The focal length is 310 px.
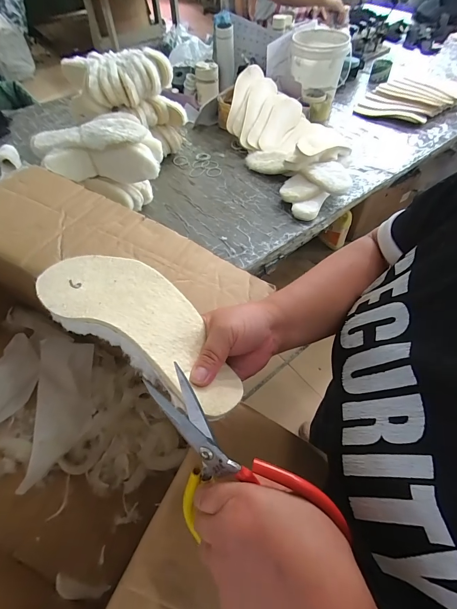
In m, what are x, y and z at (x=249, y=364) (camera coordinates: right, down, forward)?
(0.020, 0.059, 0.304)

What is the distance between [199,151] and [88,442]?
936mm

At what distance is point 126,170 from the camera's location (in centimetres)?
75.1

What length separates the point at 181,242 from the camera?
0.437 metres

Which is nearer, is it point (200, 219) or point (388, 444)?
point (388, 444)

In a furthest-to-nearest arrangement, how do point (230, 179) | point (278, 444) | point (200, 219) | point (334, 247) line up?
point (334, 247) > point (230, 179) > point (200, 219) > point (278, 444)

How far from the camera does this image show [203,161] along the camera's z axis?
102.7 cm

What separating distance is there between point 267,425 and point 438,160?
1545mm

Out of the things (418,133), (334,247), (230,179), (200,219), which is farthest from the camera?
(334,247)

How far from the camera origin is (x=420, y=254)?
27.5 cm

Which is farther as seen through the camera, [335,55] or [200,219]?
[335,55]

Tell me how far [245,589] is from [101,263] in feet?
1.029

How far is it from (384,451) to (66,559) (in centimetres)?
49.9

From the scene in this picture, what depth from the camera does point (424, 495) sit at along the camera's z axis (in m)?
0.193

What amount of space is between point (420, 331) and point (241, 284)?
0.233 m

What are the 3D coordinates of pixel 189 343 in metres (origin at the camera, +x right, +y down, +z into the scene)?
(-0.035, 0.034, 0.275)

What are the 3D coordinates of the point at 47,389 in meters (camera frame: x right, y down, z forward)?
(-0.294, 0.138, 0.506)

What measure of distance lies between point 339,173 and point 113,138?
0.586 meters

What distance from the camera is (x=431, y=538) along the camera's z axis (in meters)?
0.187

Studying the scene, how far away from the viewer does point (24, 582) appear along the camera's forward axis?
43.1cm

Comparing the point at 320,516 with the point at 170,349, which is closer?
the point at 320,516

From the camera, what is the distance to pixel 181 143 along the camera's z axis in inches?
40.63

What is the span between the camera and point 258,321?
0.292m
